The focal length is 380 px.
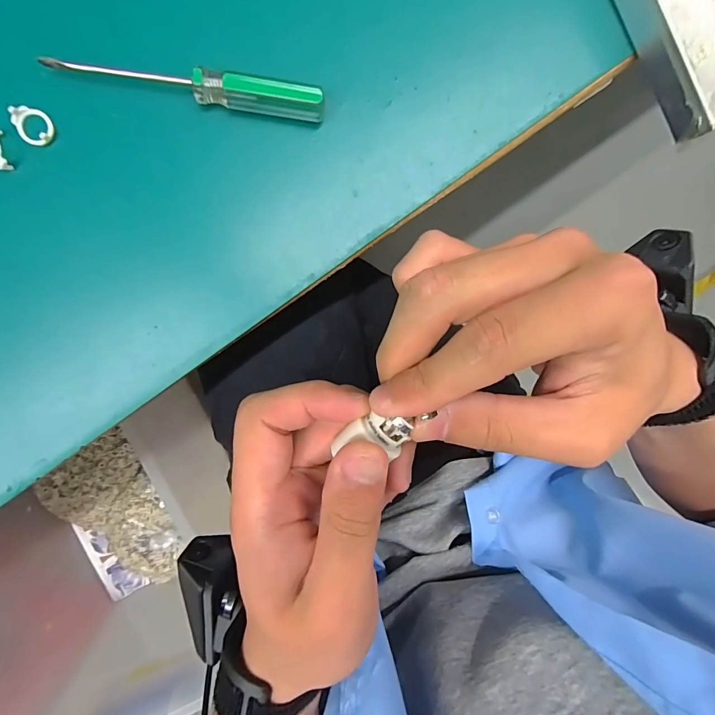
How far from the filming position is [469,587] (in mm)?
257

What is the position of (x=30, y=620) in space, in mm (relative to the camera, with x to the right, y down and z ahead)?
(-660, 530, 768)

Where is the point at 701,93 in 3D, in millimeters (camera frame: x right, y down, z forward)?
(163, -125, 180)

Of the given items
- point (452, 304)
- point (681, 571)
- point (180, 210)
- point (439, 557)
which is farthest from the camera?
point (180, 210)

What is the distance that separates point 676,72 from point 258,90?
0.650 ft

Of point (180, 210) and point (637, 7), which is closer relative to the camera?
point (637, 7)

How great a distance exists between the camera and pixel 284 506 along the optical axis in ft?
0.442

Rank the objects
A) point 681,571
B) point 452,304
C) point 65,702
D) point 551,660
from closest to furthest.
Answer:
point 452,304 < point 551,660 < point 681,571 < point 65,702

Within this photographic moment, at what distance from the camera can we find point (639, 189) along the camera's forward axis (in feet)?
4.330

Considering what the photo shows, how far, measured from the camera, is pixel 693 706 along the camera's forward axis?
5.64 inches

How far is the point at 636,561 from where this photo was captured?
0.237 metres

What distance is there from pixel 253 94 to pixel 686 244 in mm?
217

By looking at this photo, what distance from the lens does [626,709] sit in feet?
0.549

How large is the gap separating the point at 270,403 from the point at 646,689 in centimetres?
19.4

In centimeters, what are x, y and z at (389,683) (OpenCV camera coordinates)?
(1.6, 16.2, 19.0)

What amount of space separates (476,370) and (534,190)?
1.110 m

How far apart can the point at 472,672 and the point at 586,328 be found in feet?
0.634

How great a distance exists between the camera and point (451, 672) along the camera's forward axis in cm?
20.1

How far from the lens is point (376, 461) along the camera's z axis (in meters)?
0.127

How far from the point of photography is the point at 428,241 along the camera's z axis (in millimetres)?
155

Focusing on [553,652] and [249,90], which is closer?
[249,90]

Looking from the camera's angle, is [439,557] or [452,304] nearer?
[452,304]

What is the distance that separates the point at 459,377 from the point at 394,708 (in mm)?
173
